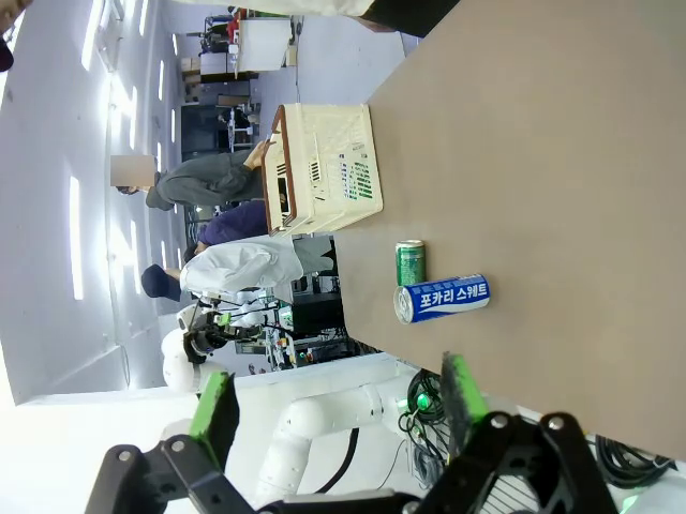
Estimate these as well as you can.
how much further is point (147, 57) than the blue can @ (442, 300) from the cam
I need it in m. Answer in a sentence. It's 4.1 meters deeper.
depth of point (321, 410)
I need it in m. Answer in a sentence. I'd say 0.9 meters.
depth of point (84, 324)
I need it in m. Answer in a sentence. Its depth is about 2.8 meters.
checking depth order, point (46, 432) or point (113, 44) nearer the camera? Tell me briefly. Closer: point (46, 432)
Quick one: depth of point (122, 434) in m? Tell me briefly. Close to 1.6 meters.
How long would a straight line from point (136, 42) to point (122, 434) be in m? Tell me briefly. ~5.1 meters
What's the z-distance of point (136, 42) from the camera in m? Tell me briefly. Close to 4.3 meters.
